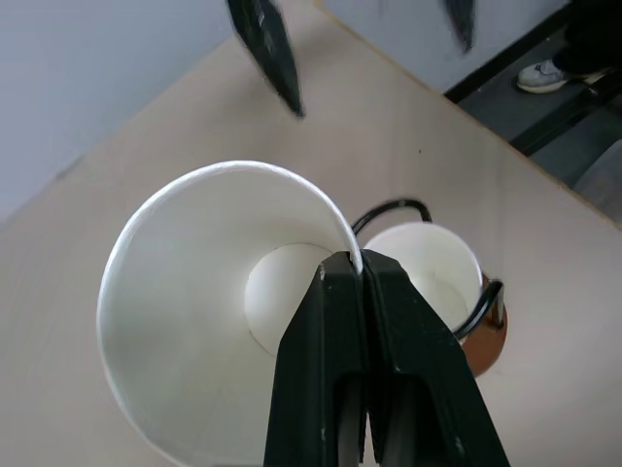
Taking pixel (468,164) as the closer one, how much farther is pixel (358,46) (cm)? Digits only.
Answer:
11.3
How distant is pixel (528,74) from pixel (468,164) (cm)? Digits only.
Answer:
89.7
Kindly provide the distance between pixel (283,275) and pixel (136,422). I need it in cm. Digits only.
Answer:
8.1
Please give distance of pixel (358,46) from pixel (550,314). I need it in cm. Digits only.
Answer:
36.4
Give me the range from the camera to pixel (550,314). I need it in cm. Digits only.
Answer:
28.5
